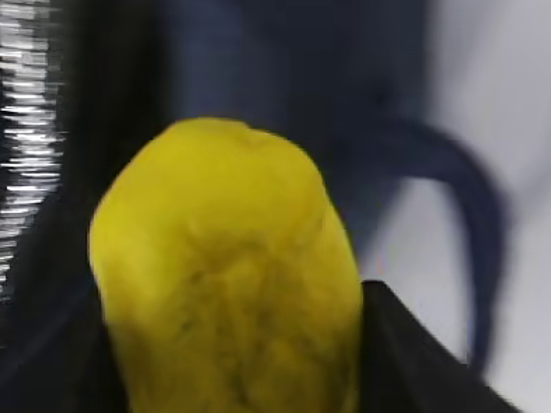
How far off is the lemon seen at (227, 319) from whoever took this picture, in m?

0.103 m

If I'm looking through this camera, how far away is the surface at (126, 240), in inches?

4.0 in

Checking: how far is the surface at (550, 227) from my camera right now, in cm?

28.6 cm

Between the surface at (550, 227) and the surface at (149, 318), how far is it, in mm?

225 mm

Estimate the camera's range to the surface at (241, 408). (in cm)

10.4 cm

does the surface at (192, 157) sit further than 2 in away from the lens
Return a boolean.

true

